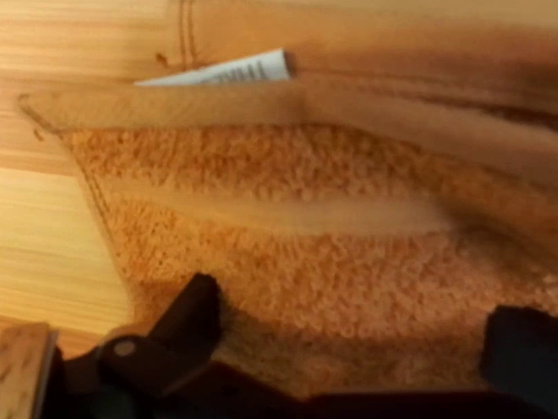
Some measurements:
Give the 3D distance separating the white tag @ [237, 70] and the surface at [407, 341]. [inches] No need to be exact.
about 4 inches
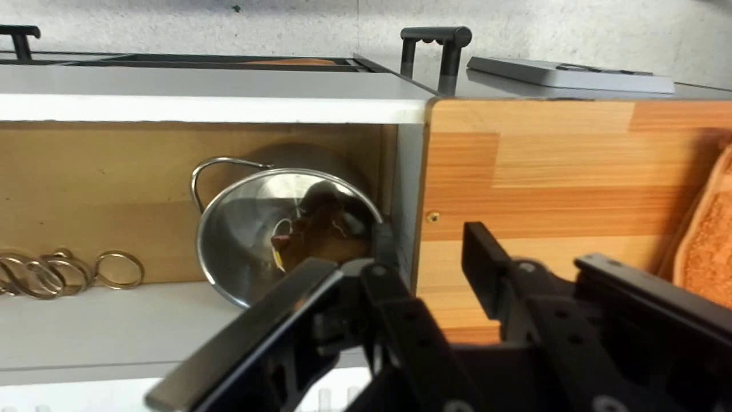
Give the 3D distance separating the surface at [30, 154] and the wooden tabletop @ [549, 195]. [inches] No need to be exact.
about 13 inches
